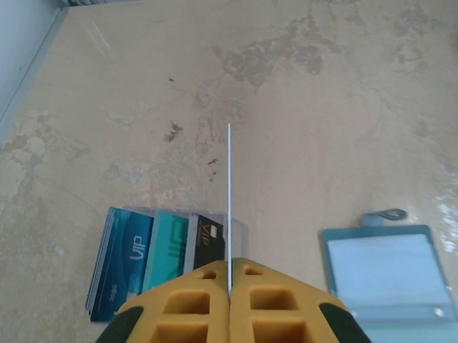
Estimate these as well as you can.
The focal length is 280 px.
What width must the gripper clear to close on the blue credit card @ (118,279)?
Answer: about 3.7 cm
